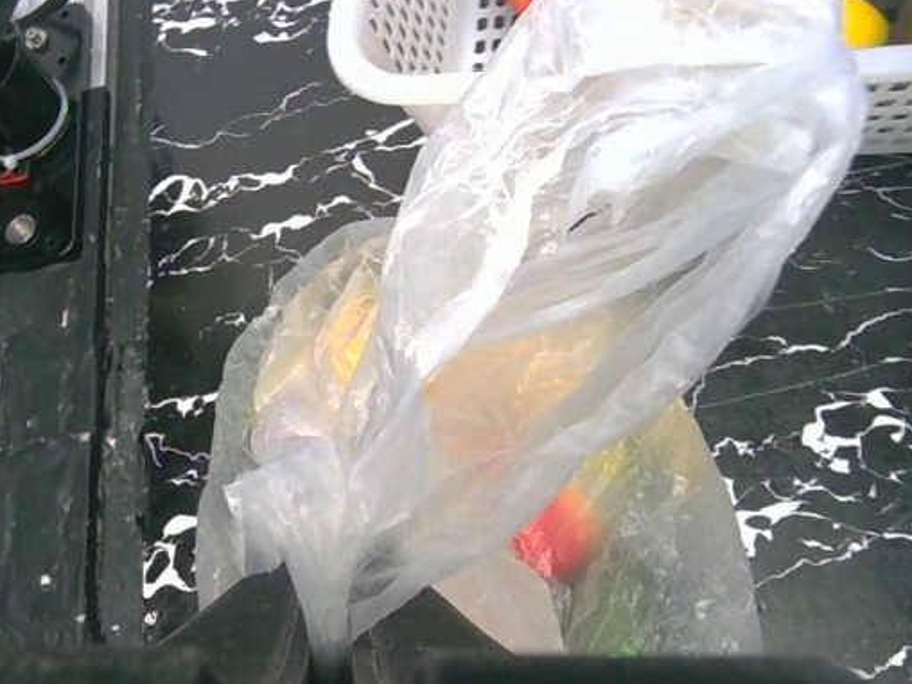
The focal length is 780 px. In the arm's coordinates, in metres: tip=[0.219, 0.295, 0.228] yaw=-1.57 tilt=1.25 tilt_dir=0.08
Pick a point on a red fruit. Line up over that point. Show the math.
Red fruit: at (557, 541)
Spot straight below the gripper: (447, 624)
Gap right in the image ≈ 0.048 m
Gap up in the image ≈ 0.020 m
Image right, in the arm's axes = (cos(yaw), sin(yaw)) = (cos(-1.57), sin(-1.57)) = (0.001, -1.000)
Image up, in the arm's axes = (-sin(yaw), cos(yaw)) = (1.000, 0.001)
Move = gap right × image right + gap up × image up = 0.048 × (0.001, -1.000) + 0.020 × (1.000, 0.001) = (0.020, -0.048) m
Target = tip + move = (0.219, 0.295) + (0.020, -0.048) = (0.239, 0.247) m
Length of the move = √(0.020² + (-0.048)²) = 0.052 m
Lined up before moving (within 0.02 m)? 0.052 ≥ 0.02, so no
